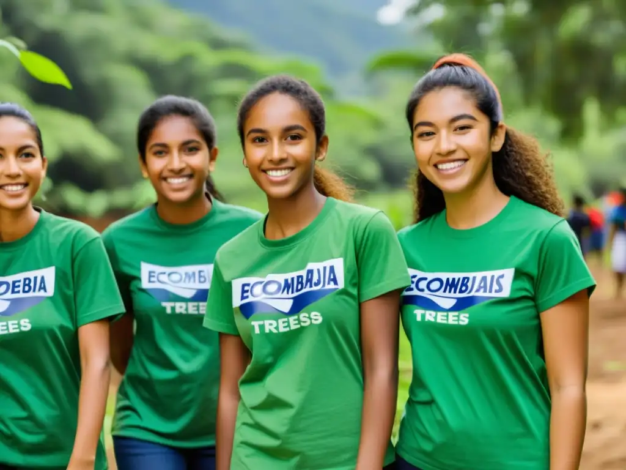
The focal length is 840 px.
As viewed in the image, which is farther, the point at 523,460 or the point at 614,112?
the point at 614,112

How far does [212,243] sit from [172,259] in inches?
6.4

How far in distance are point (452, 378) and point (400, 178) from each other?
15.8 meters

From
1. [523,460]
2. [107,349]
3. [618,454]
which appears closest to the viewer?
[523,460]

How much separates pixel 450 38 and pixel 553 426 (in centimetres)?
931

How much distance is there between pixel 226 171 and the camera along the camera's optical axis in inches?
503

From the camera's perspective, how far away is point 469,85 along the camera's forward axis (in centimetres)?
244

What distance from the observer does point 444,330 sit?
2.34 meters

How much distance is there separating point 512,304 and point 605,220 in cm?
2347

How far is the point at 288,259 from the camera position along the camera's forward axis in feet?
7.99

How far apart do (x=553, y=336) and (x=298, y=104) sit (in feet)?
3.19

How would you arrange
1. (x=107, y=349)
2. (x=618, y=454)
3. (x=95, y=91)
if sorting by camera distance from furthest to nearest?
(x=95, y=91) > (x=618, y=454) > (x=107, y=349)

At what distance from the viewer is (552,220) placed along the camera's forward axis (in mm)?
2324

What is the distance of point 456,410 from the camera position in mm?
2311

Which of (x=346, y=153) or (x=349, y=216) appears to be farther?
(x=346, y=153)

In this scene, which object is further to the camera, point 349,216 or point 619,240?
point 619,240

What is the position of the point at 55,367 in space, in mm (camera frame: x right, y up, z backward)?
(-808, -415, -2641)

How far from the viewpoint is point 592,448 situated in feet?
18.9

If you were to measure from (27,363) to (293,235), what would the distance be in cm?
94

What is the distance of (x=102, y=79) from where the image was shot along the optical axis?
13617mm

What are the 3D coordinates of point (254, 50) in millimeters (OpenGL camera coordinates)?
(-1488, 4650, -21250)

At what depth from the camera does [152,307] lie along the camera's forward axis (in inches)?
120

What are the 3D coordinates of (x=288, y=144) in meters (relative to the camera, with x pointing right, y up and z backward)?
(-0.07, 0.27, -2.47)
